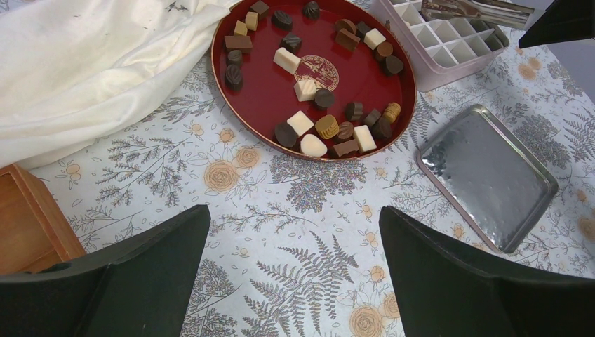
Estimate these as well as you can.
1. Would a gripper nudging the silver metal tray at 499,186 straight to the image's closest side edge push it left or right?
Right
2. To find the silver metal tray at 499,186 in a copy of this photo rotated 180 degrees, should you look on the left or right?
Left
